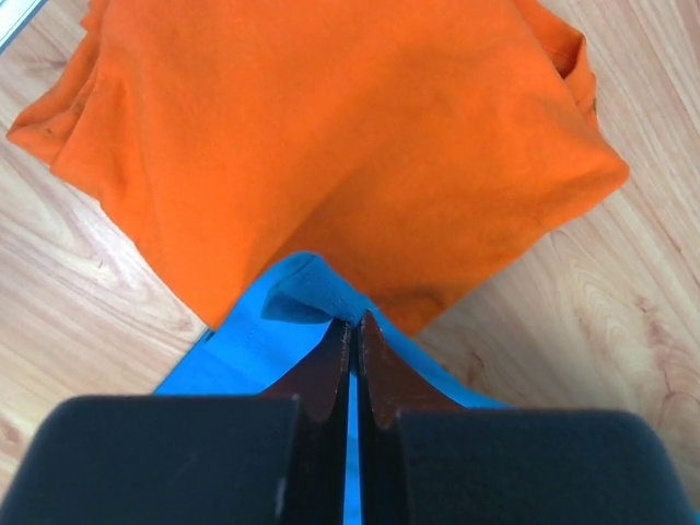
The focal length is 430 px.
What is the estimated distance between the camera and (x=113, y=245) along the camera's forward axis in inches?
8.39

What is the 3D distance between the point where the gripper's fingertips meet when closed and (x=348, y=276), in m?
0.057

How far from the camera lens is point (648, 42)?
0.227 m

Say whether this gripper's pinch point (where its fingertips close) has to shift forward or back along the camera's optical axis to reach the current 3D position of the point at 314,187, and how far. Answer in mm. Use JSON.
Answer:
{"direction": "forward", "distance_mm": 41}

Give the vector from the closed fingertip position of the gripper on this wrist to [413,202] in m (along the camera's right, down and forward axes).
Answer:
(0.028, -0.050, 0.051)

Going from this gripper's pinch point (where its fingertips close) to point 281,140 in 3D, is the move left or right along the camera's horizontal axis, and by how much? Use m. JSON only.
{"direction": "left", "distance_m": 0.031}

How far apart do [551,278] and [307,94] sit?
0.592 feet

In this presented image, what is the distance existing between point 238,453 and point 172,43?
175mm

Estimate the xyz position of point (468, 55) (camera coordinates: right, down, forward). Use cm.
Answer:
(4.8, -9.1, 18.3)

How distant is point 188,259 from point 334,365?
0.118 m

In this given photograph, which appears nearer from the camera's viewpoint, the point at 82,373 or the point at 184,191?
the point at 184,191

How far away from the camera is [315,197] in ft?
0.628

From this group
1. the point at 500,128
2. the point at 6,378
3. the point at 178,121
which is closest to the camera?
the point at 178,121

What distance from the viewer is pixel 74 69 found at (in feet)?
0.586

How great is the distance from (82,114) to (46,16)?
1.98 inches

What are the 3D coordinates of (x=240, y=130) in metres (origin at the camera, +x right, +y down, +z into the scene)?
(-0.049, -0.056, 0.177)

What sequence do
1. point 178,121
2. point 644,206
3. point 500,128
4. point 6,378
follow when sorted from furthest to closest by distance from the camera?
point 644,206 > point 6,378 > point 500,128 > point 178,121

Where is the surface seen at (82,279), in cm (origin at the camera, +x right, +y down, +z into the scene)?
(-14.0, 0.7, 21.5)

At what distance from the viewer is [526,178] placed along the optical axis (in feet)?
0.644

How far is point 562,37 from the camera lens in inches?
8.09

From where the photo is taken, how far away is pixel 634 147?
0.244m

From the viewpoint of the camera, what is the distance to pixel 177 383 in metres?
0.241

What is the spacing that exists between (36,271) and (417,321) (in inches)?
7.60

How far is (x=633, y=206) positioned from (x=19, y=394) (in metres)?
0.365

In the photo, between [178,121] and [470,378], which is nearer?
[178,121]

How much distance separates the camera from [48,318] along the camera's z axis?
218 mm
